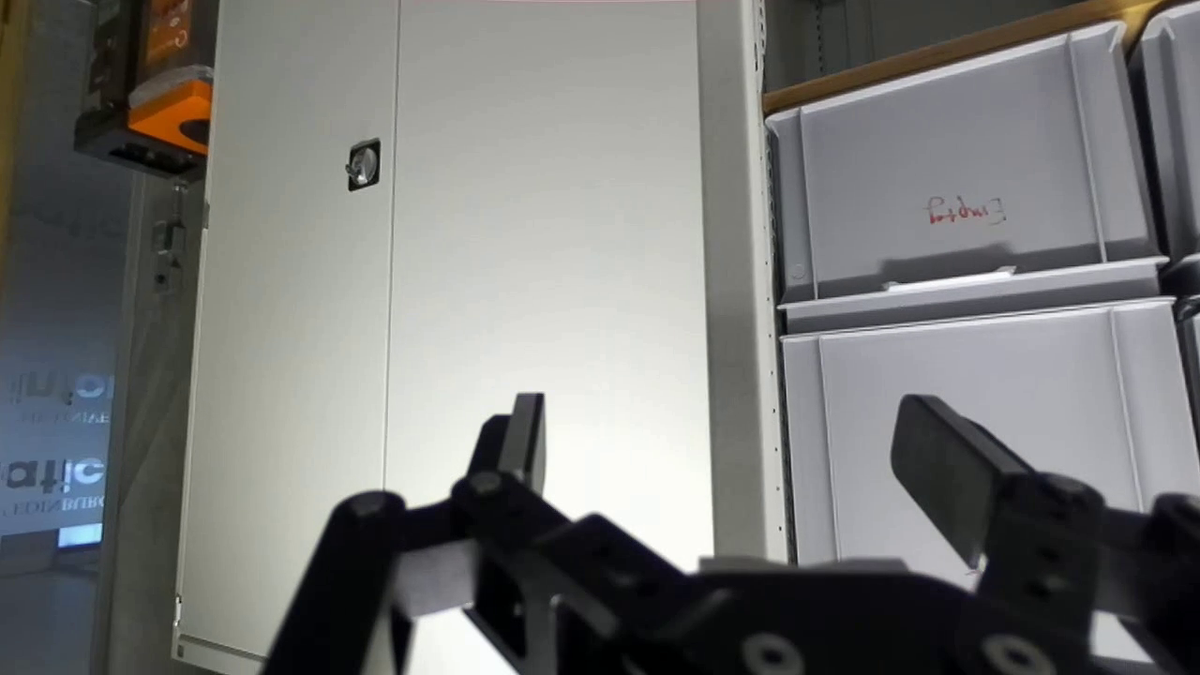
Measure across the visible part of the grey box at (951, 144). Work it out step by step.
Actual size: about 25.5 cm
Endpoints: (941, 67), (970, 273)
Size in the image = sqrt((970 - 941)^2 + (273 - 67)^2) = 208 px
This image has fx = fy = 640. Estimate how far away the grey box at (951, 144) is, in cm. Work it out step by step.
Distance = focal length * actual size / size in the image = 640 * 25.5 / 208 = 78.5 cm
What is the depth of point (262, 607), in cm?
127.0
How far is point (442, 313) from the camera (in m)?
1.109
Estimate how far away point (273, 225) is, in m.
1.385
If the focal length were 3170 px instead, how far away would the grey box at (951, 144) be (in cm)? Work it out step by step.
Distance = focal length * actual size / size in the image = 3170 * 25.5 / 208 = 388.6 cm
